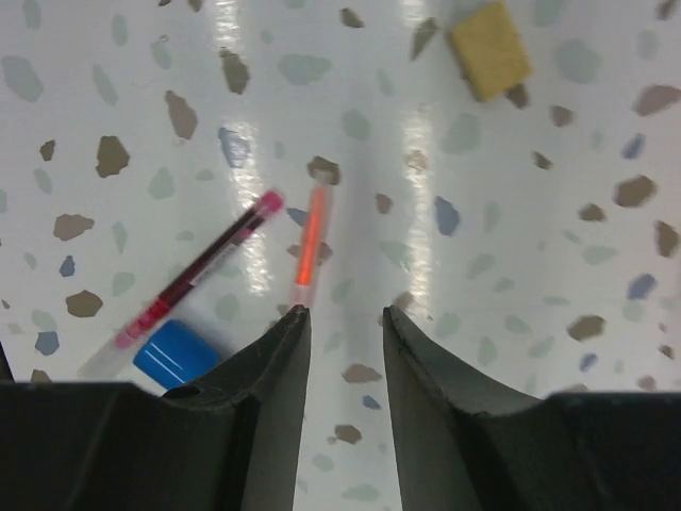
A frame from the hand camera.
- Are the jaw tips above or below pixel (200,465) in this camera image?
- above
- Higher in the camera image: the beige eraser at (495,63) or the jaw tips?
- the beige eraser at (495,63)
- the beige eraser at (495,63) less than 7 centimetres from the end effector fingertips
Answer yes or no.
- no
